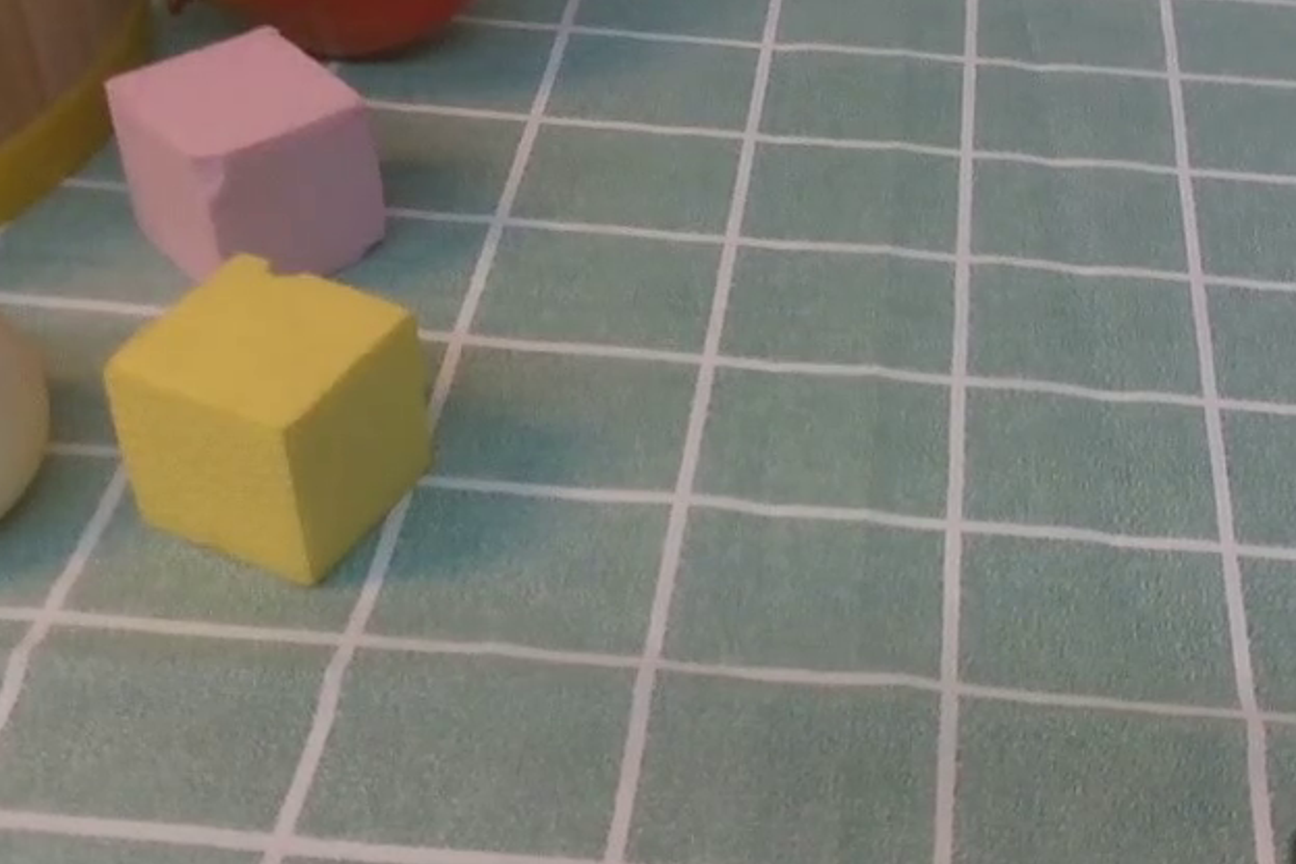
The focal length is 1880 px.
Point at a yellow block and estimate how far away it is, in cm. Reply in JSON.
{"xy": [268, 383], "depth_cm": 29.3}
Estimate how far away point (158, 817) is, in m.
0.28
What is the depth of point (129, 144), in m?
0.36
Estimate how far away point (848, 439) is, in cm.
34.4
